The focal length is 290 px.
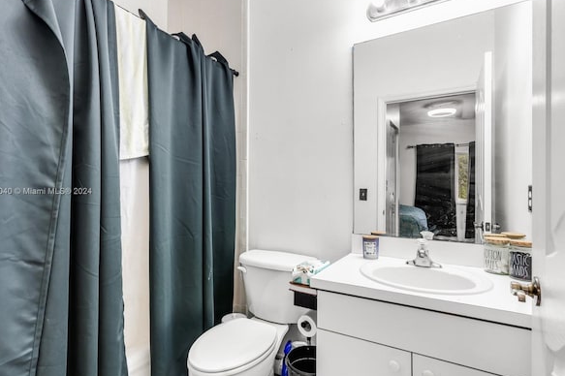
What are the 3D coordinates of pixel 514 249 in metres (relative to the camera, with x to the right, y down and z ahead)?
(0.90, 0.24, 1.14)

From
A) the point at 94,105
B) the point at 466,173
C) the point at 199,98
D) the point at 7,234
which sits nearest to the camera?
the point at 7,234

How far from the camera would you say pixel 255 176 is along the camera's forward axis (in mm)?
1896

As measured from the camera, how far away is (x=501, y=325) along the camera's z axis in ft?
2.83

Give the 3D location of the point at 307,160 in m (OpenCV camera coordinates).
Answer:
(0.15, -0.16, 1.72)

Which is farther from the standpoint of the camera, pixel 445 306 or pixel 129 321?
pixel 129 321

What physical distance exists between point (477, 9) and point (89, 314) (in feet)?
6.71

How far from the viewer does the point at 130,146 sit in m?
1.32

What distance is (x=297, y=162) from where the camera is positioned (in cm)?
175

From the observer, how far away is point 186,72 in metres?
1.57

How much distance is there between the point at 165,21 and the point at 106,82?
46.9 inches

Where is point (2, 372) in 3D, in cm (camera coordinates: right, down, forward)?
(-87, 57, 88)

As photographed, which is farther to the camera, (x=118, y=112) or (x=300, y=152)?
(x=300, y=152)

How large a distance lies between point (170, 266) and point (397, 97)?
4.64ft

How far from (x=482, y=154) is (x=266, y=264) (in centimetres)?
114

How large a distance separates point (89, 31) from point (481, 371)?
69.8 inches

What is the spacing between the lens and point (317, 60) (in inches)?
66.3

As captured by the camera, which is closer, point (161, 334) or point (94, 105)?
point (94, 105)

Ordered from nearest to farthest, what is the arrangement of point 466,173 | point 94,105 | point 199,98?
point 94,105
point 466,173
point 199,98

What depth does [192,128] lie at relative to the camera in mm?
1575

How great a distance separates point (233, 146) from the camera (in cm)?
186

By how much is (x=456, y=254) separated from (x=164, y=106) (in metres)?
1.55

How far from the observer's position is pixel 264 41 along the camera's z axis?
6.11 ft
